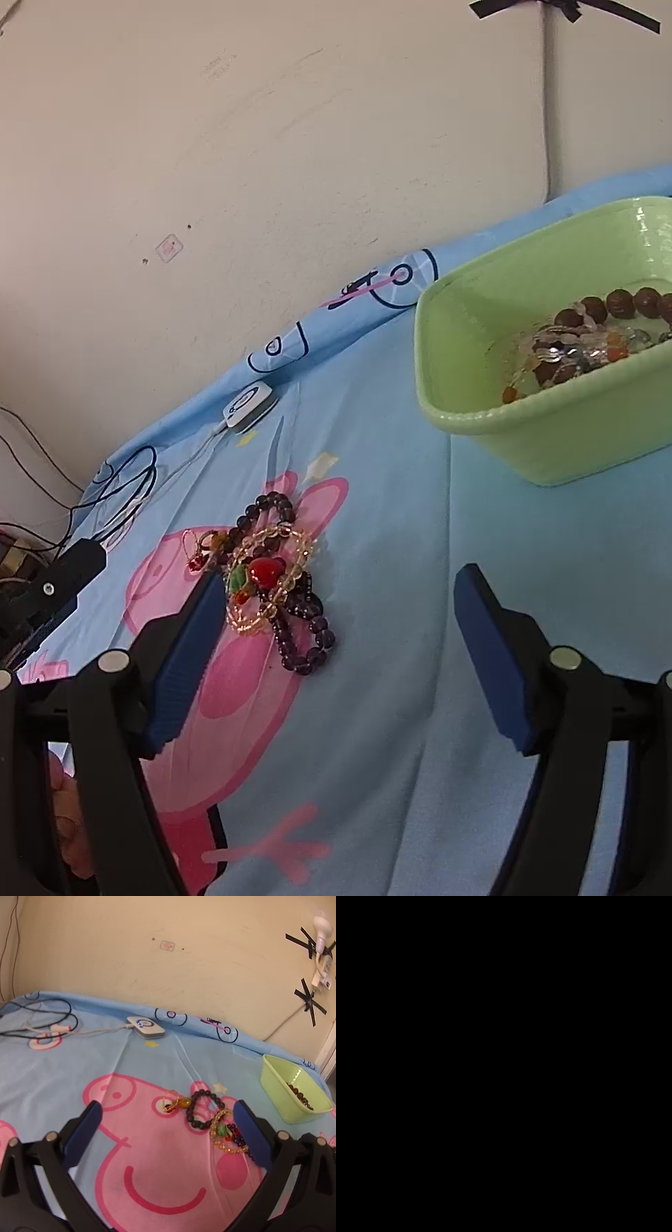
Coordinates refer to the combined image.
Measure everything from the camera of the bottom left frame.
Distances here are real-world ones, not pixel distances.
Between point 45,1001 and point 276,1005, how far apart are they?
705 mm

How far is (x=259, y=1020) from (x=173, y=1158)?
1.477 feet

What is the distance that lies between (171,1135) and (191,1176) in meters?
0.052

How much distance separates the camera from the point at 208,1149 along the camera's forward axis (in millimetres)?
156

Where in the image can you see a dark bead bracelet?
(201,1108)

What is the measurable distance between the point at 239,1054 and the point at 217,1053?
0.082 metres

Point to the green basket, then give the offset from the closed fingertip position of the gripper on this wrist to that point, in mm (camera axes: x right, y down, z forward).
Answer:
(275, 1087), offset (197, 11, 109)

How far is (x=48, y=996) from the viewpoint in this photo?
343 millimetres

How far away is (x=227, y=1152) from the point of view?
0.155 metres

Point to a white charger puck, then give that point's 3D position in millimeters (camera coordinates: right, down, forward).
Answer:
[148,1027], at (-43, -80, 344)

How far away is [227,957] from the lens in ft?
1.058

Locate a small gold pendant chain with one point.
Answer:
(177, 1102)

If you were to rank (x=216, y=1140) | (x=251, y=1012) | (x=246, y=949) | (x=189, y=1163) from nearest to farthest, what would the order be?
(x=189, y=1163), (x=216, y=1140), (x=246, y=949), (x=251, y=1012)

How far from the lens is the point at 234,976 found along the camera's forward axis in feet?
1.150

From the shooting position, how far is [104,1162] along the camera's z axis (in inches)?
4.61

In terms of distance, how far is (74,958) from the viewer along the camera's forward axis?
305 millimetres

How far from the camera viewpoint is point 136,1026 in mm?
337

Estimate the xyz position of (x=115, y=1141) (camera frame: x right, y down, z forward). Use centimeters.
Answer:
(-5.2, 7.7, 13.9)

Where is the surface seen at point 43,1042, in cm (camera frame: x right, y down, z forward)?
(-22.5, -3.7, 22.1)

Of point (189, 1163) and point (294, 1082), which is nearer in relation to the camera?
point (189, 1163)

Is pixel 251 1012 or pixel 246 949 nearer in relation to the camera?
pixel 246 949
